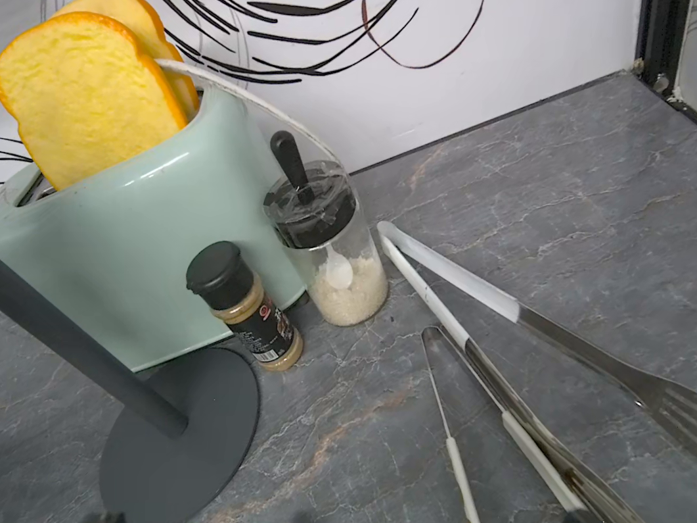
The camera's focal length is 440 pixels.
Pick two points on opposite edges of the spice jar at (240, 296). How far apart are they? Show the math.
Physical span ≈ 10.9 cm
Edge pixels: (198, 252), (298, 357)
Apparent span = √((298 - 198)² + (357 - 252)²) = 145 px
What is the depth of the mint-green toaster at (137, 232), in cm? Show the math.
Physical span ≈ 14.9 cm
Edge pixels: (110, 168), (187, 351)
Apparent span = √((187 - 110)² + (351 - 168)²) = 199 px
Distance from the camera = focal length × physical span / apparent span = 440 × 14.9 / 199 = 32.9 cm
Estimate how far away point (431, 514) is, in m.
0.251
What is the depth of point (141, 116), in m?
0.299
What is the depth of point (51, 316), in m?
0.247
